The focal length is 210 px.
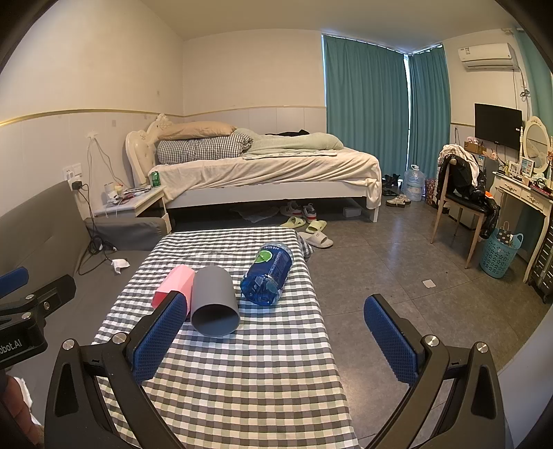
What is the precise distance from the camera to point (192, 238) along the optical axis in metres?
0.576

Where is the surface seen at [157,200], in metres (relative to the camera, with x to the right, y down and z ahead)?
(-0.920, -0.241, 1.452)

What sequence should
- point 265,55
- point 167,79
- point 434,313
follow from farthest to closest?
point 265,55 → point 167,79 → point 434,313

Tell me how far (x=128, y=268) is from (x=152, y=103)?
196.6 cm

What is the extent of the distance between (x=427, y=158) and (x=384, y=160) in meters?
0.789

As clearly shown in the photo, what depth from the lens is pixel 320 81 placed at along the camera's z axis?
2.575 meters

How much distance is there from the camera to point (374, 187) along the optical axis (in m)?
1.640

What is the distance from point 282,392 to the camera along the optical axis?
202mm

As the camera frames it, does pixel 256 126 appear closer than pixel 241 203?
No

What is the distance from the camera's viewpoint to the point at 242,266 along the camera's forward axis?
17.73 inches

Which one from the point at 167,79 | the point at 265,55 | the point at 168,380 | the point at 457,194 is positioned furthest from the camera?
the point at 265,55

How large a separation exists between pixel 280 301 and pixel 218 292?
0.383 ft

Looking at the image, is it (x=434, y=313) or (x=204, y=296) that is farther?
(x=434, y=313)

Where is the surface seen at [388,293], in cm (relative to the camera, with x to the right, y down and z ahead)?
(61.3, 33.6, 101.5)

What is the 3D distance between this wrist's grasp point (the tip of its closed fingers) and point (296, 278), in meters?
0.283

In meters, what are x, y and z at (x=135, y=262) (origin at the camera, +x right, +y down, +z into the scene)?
(-0.642, 0.140, 0.811)

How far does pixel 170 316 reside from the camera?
0.089 meters

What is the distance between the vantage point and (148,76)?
4.900 ft

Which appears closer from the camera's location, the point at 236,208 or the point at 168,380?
the point at 168,380

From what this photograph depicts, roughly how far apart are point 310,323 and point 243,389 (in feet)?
0.470

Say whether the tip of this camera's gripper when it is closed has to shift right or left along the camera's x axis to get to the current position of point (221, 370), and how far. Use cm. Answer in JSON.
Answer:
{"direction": "left", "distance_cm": 7.3}

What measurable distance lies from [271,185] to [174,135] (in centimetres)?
103.3

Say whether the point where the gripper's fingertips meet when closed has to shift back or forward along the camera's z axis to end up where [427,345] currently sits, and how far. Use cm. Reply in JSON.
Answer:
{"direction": "back", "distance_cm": 7.0}

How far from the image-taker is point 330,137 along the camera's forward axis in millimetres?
2075

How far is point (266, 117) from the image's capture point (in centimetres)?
276.6

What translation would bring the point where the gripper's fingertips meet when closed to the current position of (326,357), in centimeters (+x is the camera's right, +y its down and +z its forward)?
(6.6, 13.3, 11.6)

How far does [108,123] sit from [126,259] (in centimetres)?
114.7
